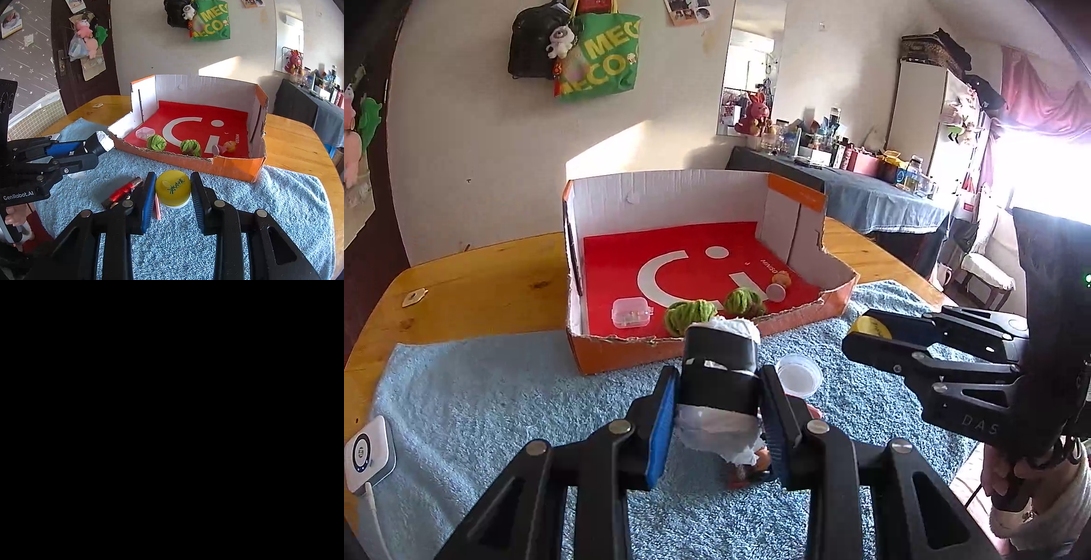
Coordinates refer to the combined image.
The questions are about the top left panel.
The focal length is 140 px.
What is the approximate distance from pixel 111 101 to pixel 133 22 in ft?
4.037

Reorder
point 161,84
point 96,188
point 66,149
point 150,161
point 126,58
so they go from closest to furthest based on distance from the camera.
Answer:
1. point 66,149
2. point 96,188
3. point 150,161
4. point 161,84
5. point 126,58

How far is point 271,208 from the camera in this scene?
0.486 feet

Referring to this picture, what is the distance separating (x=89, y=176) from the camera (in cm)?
22.4

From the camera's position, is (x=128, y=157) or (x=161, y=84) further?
(x=161, y=84)

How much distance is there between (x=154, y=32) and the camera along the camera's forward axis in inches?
44.04

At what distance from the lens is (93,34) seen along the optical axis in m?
0.968

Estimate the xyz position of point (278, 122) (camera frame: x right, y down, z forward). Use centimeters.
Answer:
(33.6, -5.7, 35.2)

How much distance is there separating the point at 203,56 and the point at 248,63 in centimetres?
42.0

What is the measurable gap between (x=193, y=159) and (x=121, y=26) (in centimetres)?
174.8

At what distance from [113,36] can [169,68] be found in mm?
860

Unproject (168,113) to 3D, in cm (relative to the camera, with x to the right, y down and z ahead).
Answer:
(-0.9, -7.5, 39.8)

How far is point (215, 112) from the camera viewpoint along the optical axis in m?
0.362

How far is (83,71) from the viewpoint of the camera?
1095 mm

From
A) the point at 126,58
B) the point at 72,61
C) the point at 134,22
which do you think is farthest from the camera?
the point at 126,58

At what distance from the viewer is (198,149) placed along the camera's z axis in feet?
0.762

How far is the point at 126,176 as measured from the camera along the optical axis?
0.223m

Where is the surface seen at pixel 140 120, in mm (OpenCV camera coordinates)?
(-83, -50, 358)

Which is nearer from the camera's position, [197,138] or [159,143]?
[159,143]

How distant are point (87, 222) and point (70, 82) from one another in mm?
1464

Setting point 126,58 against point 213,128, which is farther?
point 126,58

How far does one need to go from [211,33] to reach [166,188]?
1167 millimetres

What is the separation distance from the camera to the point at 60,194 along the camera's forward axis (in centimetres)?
18.4
